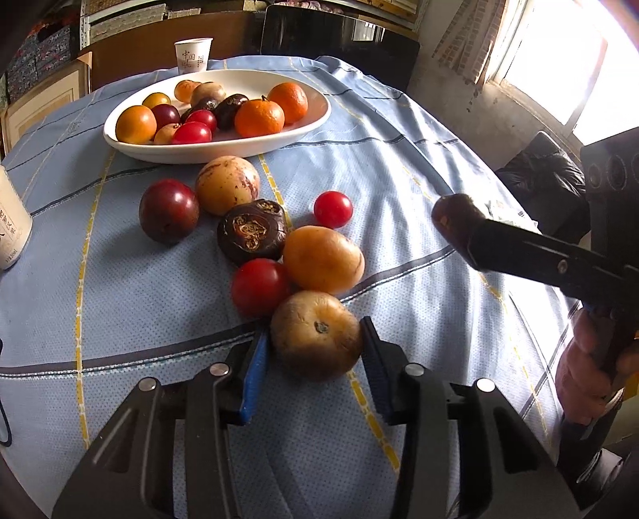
direction to move the small tomato near (334, 208) to reach the plum, left or right: left
Vertical direction in the photo, the brown round fruit near (316, 339) to the orange fruit near (324, 260): up.
The side of the image the small tomato near (334, 208) must move toward to reach the tan fruit near (228, 185) is the left.
The way the plum must go, vertically in the frame, to land at the brown round fruit near (316, 339) is down.
Horizontal move in the image needed to bring the tan fruit near (228, 185) to the orange fruit near (324, 260): right.
Sliding the tan fruit near (228, 185) over to the brown round fruit near (316, 339) would move it in the image in this vertical direction: down.
